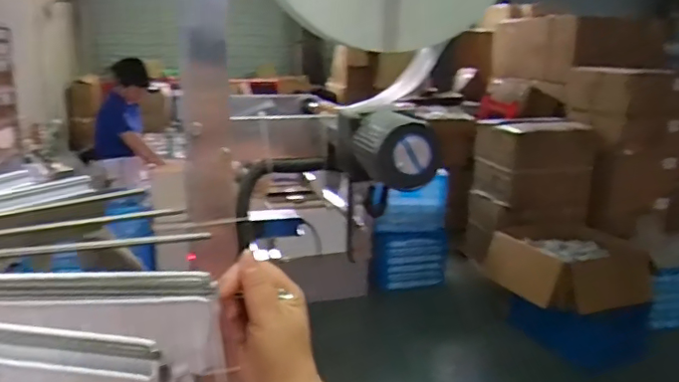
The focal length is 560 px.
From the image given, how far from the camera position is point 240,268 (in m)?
0.42

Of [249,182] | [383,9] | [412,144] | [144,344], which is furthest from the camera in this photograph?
[383,9]

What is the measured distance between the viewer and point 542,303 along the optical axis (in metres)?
2.74

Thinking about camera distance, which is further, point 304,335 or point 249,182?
point 249,182

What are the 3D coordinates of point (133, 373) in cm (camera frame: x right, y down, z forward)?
(-11.9, 10.6, 32.7)

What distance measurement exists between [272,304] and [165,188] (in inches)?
45.21

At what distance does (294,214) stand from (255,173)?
253 millimetres

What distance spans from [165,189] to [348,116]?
39.97 inches

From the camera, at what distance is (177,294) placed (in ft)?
1.42

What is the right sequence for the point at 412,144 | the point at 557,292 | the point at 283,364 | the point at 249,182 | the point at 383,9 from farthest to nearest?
the point at 557,292
the point at 383,9
the point at 249,182
the point at 412,144
the point at 283,364

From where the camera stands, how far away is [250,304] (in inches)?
16.34

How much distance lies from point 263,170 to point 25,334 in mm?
347

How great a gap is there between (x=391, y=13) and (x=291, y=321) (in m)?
0.52

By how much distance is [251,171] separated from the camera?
642 millimetres

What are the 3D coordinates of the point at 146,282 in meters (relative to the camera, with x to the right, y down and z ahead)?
(-0.148, 0.070, 0.433)

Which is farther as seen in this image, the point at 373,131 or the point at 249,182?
the point at 249,182

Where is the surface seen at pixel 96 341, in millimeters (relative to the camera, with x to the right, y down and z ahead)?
(-143, 88, 331)

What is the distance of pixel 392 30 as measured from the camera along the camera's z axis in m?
0.80

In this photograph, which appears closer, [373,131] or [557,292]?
[373,131]

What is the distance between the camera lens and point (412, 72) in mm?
851

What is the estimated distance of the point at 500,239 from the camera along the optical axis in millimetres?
2693

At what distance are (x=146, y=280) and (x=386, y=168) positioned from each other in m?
0.23

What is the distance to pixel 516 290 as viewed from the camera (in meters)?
2.79
